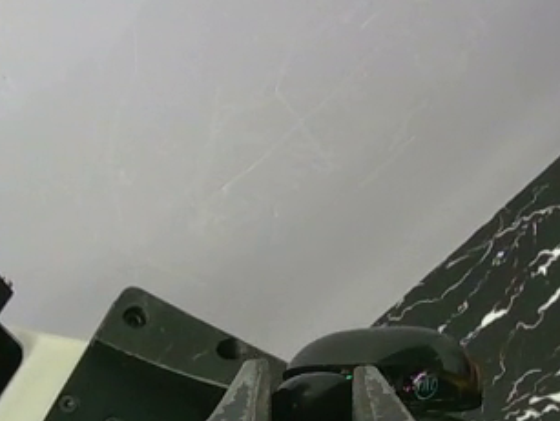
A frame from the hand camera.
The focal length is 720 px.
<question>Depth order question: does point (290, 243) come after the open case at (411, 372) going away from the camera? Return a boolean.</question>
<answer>true</answer>
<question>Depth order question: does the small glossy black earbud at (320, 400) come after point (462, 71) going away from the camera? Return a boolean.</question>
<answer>false</answer>
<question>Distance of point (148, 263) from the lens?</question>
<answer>0.699 meters</answer>
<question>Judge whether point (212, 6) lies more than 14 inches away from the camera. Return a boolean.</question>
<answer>true</answer>
